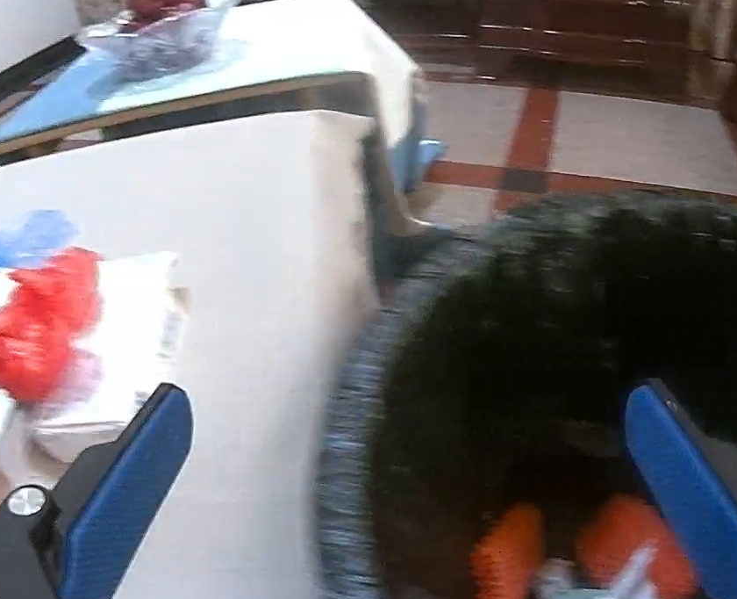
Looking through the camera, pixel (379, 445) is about 7.8 in away.
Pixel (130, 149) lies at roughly 19.8 in from the camera.
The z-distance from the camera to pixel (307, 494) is 8.6 in.
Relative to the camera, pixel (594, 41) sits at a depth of 64.3 in.
